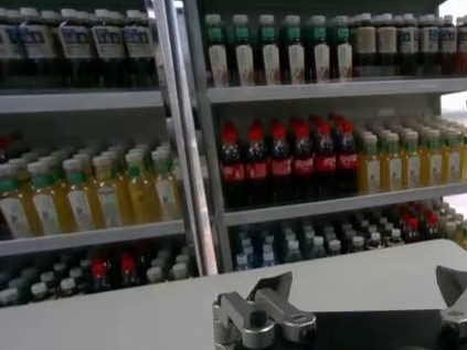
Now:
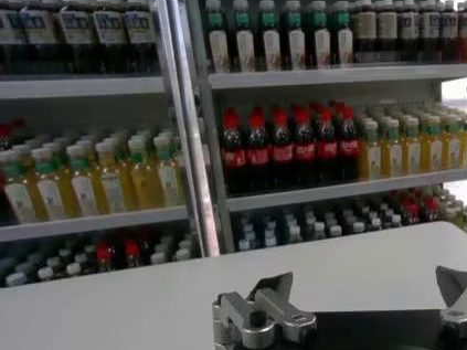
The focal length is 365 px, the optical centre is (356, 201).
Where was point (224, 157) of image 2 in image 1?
[223, 171]
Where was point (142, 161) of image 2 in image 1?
[140, 175]
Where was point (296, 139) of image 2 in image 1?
[295, 153]
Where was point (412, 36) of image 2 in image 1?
[411, 51]
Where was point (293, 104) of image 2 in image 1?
[292, 117]
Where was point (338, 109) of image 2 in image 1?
[337, 123]
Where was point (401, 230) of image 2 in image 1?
[400, 245]
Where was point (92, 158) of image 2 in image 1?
[88, 172]
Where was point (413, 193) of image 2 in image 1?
[413, 207]
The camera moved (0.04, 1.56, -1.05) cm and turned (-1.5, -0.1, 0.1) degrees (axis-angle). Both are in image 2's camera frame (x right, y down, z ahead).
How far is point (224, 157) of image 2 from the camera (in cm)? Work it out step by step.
Same point in image 1: (223, 171)
Lens distortion: small
Without the rotation = (223, 171) rotated by (1.5, 0.1, -0.1) degrees = (223, 162)
Parallax in y = 162 − 157 = 5 px, too small to triangulate
Depth by eye ≈ 108.9 cm
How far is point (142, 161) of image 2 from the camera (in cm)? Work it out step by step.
Same point in image 1: (140, 175)
Lens distortion: small
Without the rotation = (140, 175) rotated by (1.5, 0.1, -0.1) degrees = (140, 166)
Parallax in y = 166 − 161 = 5 px, too small to triangulate
Depth by eye ≈ 102.7 cm
